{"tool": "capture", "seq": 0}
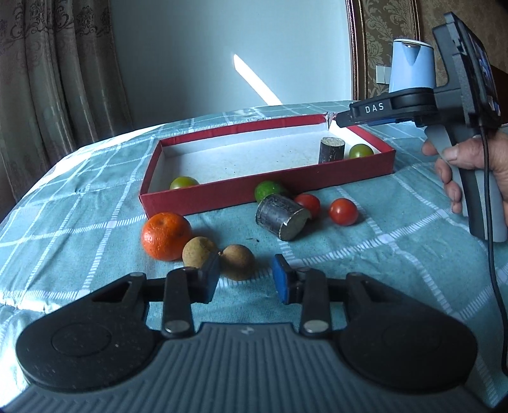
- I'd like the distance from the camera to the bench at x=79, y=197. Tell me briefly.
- From the lens, the bench at x=79, y=197 is about 31.1cm away.
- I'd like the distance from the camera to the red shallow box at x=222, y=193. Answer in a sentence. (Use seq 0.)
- The red shallow box at x=222, y=193 appears at a camera distance of 23.9cm.
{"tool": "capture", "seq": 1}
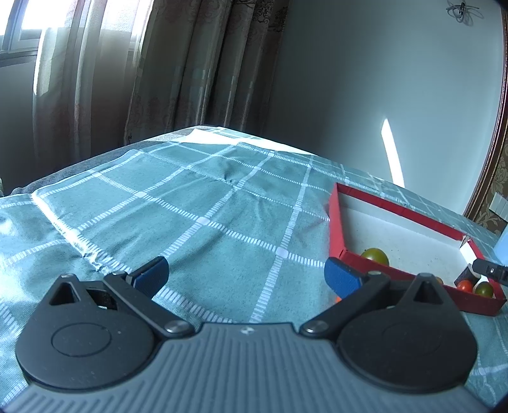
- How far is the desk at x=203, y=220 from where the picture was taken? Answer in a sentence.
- Along the camera's viewing axis, the desk at x=203, y=220 is 25.9cm out.
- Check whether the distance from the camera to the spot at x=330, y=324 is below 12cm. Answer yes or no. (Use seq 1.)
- Yes
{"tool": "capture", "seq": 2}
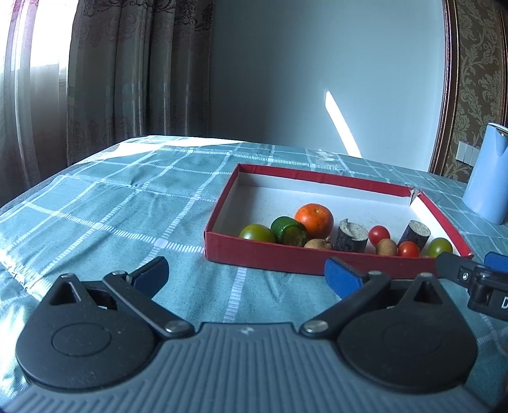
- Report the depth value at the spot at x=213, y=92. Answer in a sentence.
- Along the camera's viewing axis, the spot at x=213, y=92 is 124.6cm out.
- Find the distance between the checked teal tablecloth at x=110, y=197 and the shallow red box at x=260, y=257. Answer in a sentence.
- distance from the checked teal tablecloth at x=110, y=197 to the shallow red box at x=260, y=257 is roughly 24.0cm
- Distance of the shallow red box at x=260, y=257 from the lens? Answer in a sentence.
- The camera depth at the shallow red box at x=260, y=257 is 20.5cm.
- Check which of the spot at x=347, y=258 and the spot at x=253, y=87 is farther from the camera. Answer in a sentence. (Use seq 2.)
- Of the spot at x=347, y=258 and the spot at x=253, y=87, the one with the larger depth is the spot at x=253, y=87.
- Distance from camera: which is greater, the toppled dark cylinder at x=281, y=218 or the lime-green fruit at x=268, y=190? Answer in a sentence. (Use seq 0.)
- When the toppled dark cylinder at x=281, y=218 and the lime-green fruit at x=268, y=190 are compared by camera distance, the farther is the lime-green fruit.
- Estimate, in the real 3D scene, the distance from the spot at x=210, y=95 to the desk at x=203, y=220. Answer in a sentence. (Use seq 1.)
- The estimated distance from the desk at x=203, y=220 to the spot at x=210, y=95 is 84.9cm.
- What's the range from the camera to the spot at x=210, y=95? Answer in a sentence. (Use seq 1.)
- The picture puts the spot at x=210, y=95 at a depth of 95.2cm.
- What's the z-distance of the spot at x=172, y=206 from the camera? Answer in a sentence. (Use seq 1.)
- Looking through the camera, the spot at x=172, y=206 is about 26.6cm away.
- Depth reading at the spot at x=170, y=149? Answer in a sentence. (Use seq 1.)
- Looking through the camera, the spot at x=170, y=149 is about 42.9cm away.
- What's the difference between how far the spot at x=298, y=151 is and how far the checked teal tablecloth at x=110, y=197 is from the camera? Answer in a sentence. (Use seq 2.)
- How much farther the spot at x=298, y=151 is than the checked teal tablecloth at x=110, y=197 from the camera: 29.9cm.
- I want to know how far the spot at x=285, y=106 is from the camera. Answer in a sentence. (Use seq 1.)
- By my estimate, the spot at x=285, y=106 is 124.3cm from the camera.
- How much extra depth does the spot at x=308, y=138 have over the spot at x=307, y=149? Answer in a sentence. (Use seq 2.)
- Seen from the camera, the spot at x=308, y=138 lies further off than the spot at x=307, y=149 by about 53.1cm.
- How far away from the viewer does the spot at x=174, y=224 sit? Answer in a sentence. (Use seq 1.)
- By my estimate, the spot at x=174, y=224 is 23.8cm from the camera.
